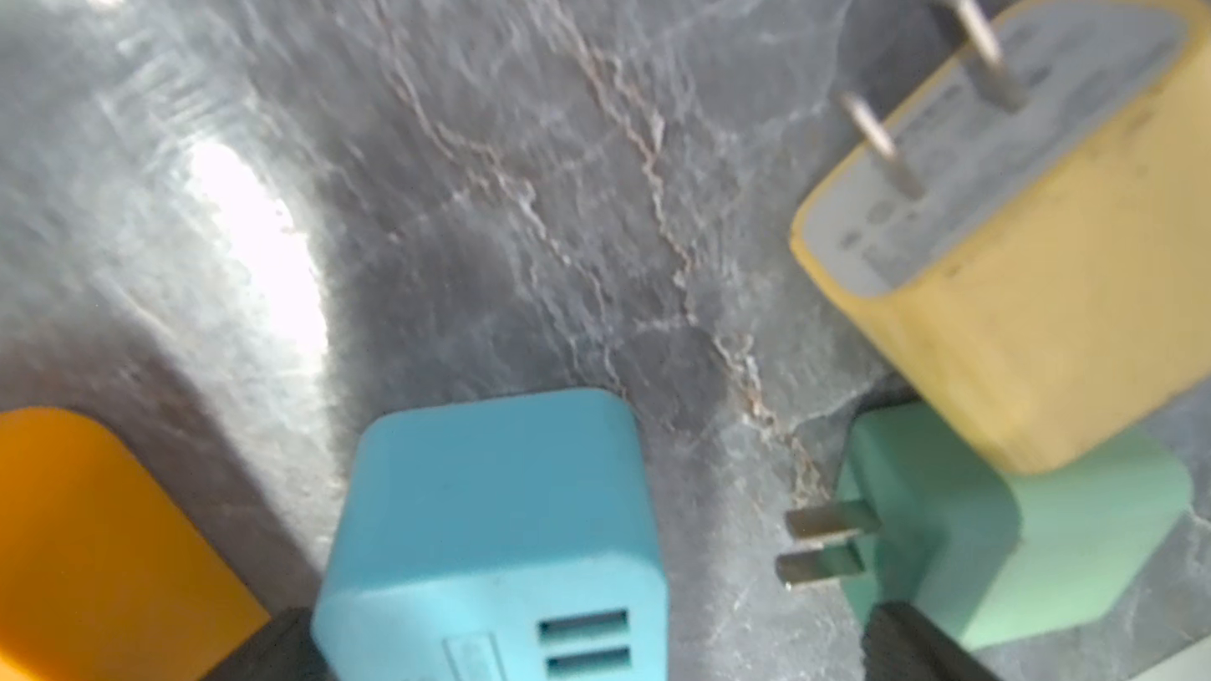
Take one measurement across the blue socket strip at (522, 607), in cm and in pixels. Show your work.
True size ≈ 4.7 cm
Edges: (316, 607), (669, 607)
Size in pixels = 669 - 316 = 353 px
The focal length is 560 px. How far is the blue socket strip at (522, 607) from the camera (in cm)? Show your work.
Depth = focal length * true size / size in pixels = 560 * 4.7 / 353 = 7.5 cm
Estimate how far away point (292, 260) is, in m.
0.081
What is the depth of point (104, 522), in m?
0.089
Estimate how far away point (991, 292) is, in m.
0.062
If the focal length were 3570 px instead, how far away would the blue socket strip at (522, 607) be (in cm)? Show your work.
Depth = focal length * true size / size in pixels = 3570 * 4.7 / 353 = 47.5 cm
